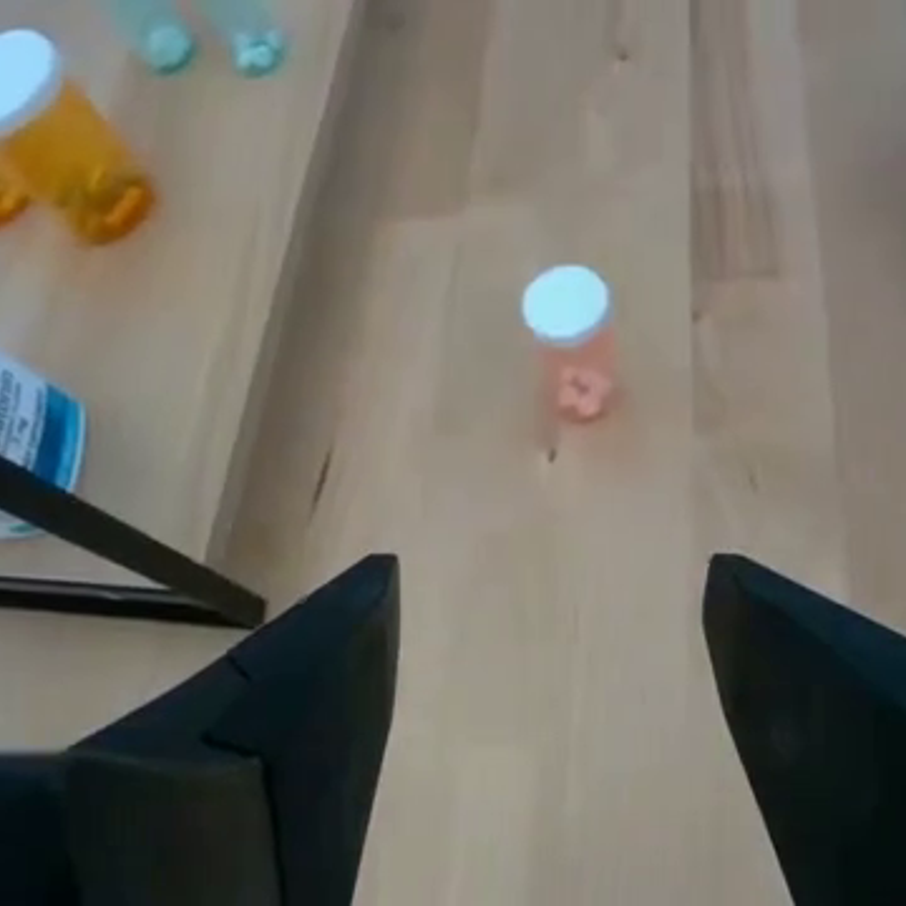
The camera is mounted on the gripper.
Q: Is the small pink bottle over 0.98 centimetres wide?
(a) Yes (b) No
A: a
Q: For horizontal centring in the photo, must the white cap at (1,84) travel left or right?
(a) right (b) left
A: a
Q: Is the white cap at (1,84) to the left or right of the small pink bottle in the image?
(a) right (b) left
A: b
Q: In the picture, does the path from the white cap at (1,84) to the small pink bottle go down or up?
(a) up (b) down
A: b
